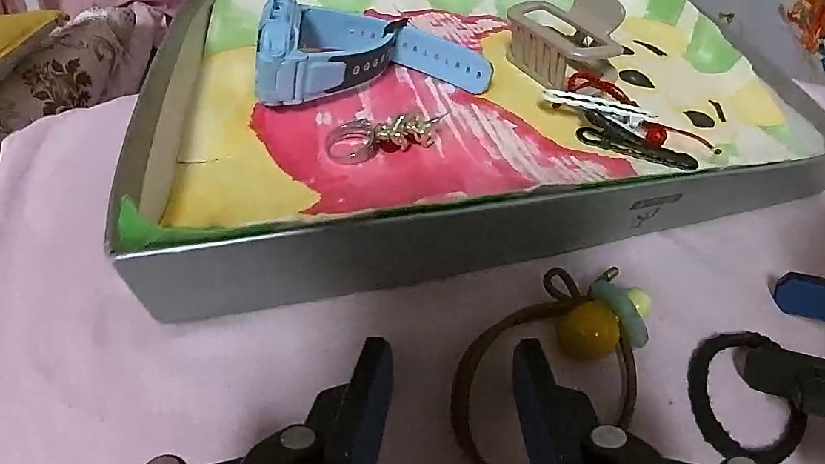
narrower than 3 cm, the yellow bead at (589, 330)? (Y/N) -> Y
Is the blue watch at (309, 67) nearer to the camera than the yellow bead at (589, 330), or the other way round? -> The yellow bead
